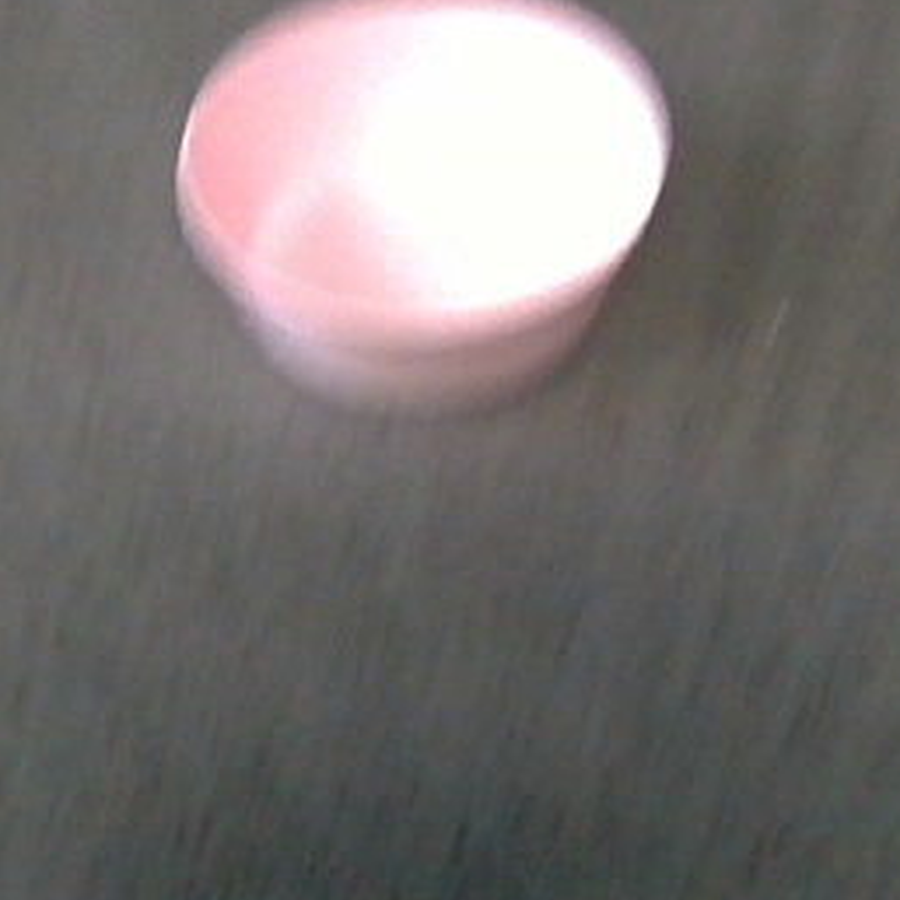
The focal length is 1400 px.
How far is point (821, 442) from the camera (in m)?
0.332
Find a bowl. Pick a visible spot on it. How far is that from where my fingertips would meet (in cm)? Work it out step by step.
Where the fingertips would meet: at (495, 649), depth ≈ 10.0 cm
Bowl: at (421, 169), depth ≈ 39.2 cm
Ahead = object depth - fingertip depth = 39.2 - 10.0 = 29.2 cm
Right of the fingertips ≈ 0.2 cm
Down from the fingertips ≈ -6.9 cm
Straight-line distance = sqrt(ahead^2 + right^2 + down^2) = sqrt(29.2^2 + 0.2^2 + (-6.9)^2) = 30.0 cm
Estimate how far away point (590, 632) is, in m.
0.302
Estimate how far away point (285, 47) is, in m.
0.371
